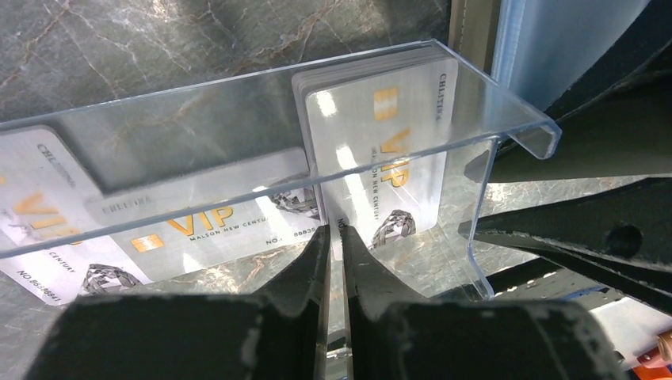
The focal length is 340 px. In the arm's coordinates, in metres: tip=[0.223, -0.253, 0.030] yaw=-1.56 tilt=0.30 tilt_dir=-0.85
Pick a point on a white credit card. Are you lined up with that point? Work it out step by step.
White credit card: pixel (47, 185)
Where the gripper would land: (326, 202)
Offset right in the picture ≈ -0.104 m
Offset up in the picture ≈ 0.033 m
Picture right, in the arm's axes = (cos(yaw), sin(yaw)) = (cos(-1.56), sin(-1.56)) = (0.011, -1.000)
Picture up, in the arm's axes = (-sin(yaw), cos(yaw)) = (1.000, 0.011)
Move = offset right · picture right + offset up · picture up = -0.104 · (0.011, -1.000) + 0.033 · (1.000, 0.011) = (0.032, 0.104) m
Goal = tip + move = (0.223, -0.253) + (0.032, 0.104) = (0.255, -0.149) m
Distance to move = √(0.032² + 0.104²) = 0.109 m
Lined up (within 0.02 m)? 0.109 ≥ 0.02, so no
